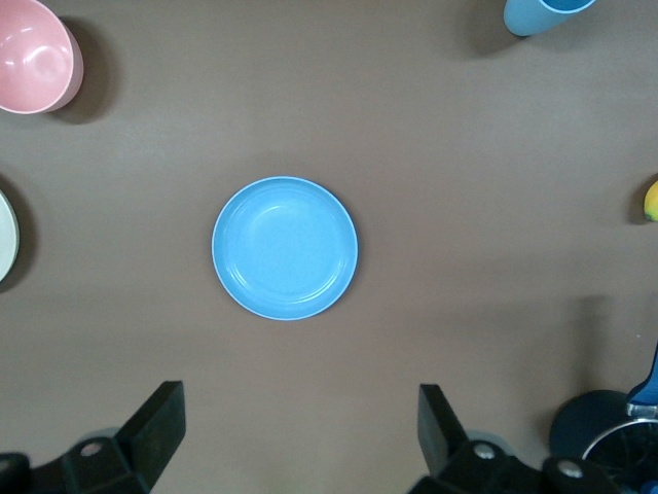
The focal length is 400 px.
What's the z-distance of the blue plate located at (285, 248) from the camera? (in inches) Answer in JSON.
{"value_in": 22.1}
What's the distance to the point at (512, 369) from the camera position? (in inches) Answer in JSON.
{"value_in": 23.3}
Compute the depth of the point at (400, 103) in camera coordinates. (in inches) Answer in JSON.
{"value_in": 21.0}
